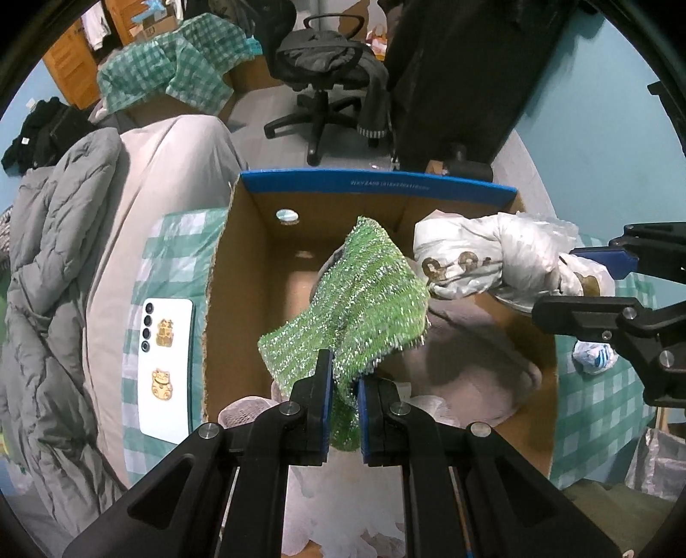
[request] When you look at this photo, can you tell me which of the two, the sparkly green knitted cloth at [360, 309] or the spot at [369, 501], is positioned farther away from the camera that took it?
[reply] That's the spot at [369, 501].
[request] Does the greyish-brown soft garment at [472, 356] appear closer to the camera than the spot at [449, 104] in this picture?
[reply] Yes.
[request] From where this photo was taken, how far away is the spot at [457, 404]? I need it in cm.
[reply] Looks like 18.1cm.
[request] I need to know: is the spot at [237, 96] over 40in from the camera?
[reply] Yes.
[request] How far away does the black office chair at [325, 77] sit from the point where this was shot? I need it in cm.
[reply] Roughly 72.5cm.
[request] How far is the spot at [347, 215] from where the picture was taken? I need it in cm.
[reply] Roughly 21.9cm.
